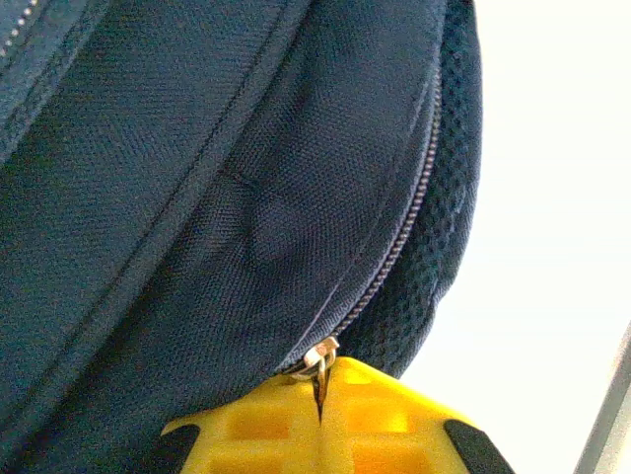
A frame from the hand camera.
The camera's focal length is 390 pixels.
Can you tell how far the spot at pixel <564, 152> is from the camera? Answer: I'd estimate 19.7 cm.
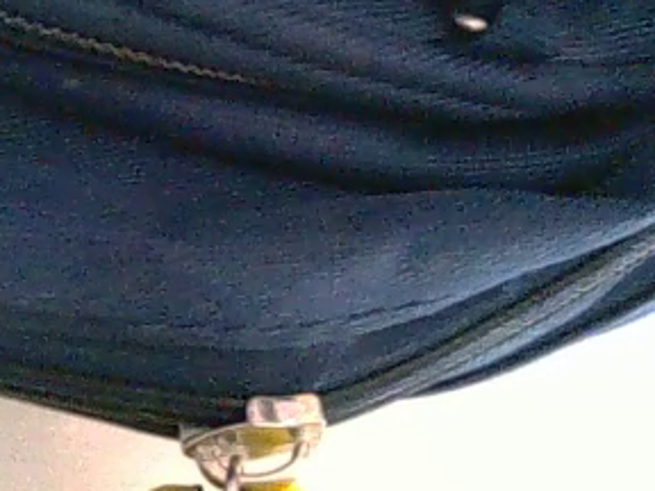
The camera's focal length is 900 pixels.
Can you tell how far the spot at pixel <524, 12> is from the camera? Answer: I'd estimate 8.5 cm.
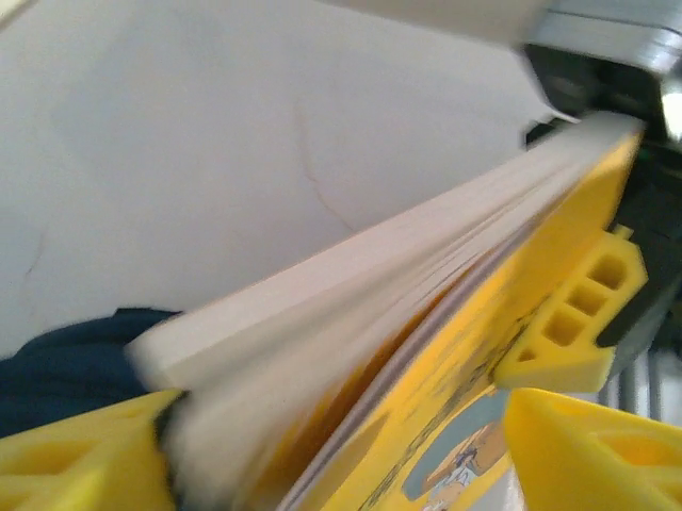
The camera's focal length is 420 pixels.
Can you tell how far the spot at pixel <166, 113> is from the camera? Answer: I'd estimate 43.9 cm.
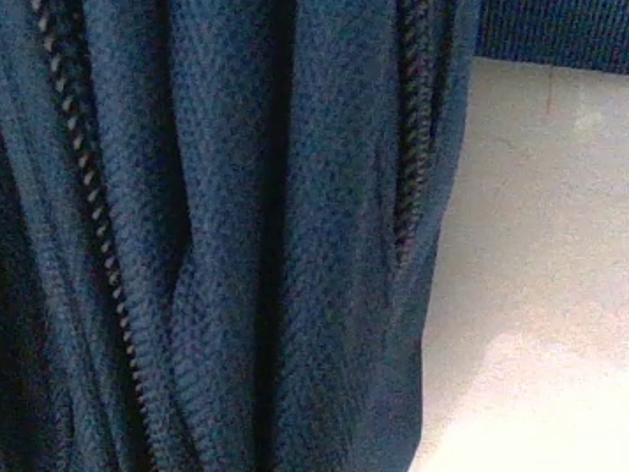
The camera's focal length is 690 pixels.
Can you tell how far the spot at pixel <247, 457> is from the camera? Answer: I'd estimate 6.6 cm.
